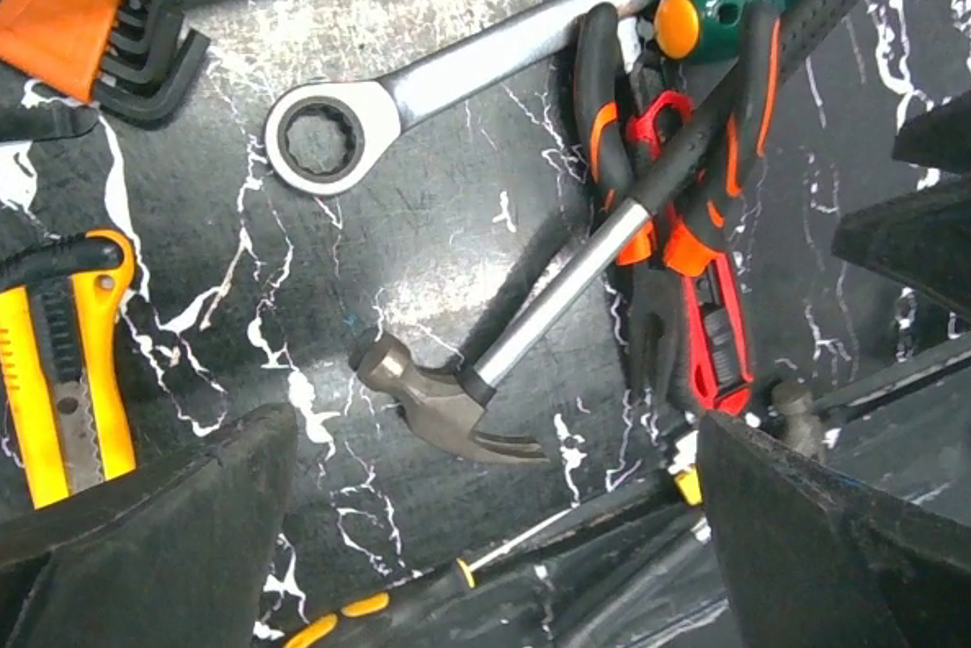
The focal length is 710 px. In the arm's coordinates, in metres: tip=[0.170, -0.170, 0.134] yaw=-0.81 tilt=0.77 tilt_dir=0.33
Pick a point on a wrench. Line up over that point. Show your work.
Wrench: pixel (380, 107)
Where the gripper would land: (371, 327)
Gap right in the image ≈ 0.003 m
Gap up in the image ≈ 0.077 m
Image right, in the arm's axes = (cos(yaw), sin(yaw)) = (cos(-0.81), sin(-0.81)) = (0.689, -0.724)
Image up, in the arm's axes = (-sin(yaw), cos(yaw)) = (0.724, 0.689)
Move = gap right × image right + gap up × image up = 0.003 × (0.689, -0.724) + 0.077 × (0.724, 0.689) = (0.058, 0.051) m
Target = tip + move = (0.170, -0.170) + (0.058, 0.051) = (0.228, -0.119) m
Length of the move = √(0.058² + 0.051²) = 0.077 m
Already lined up (within 0.02 m)? 0.077 ≥ 0.02, so no
